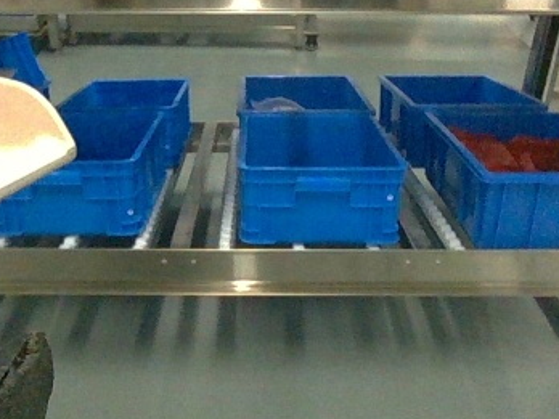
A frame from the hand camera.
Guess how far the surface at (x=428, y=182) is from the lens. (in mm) 1696 mm
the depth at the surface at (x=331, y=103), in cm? 199.1 cm
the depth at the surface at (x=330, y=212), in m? 1.263 m
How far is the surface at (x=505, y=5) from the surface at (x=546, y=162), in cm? 62.7 cm
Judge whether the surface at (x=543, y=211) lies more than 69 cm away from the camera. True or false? True
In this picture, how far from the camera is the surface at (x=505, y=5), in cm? 101.7 cm
